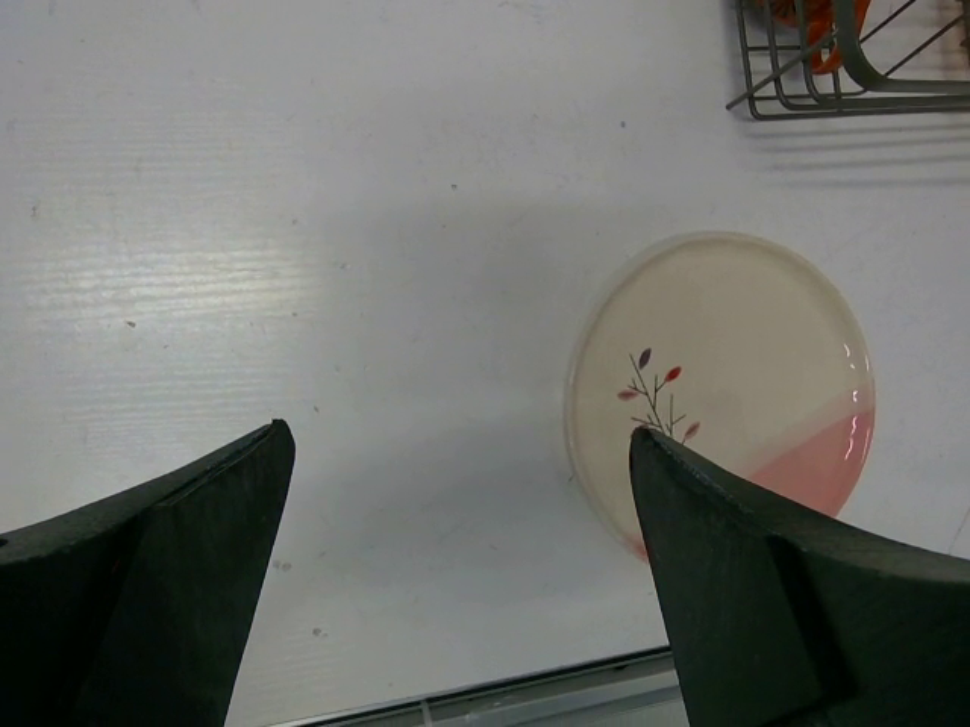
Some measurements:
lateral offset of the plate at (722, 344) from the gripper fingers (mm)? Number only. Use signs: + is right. +153
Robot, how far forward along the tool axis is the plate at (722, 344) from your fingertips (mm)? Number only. 166
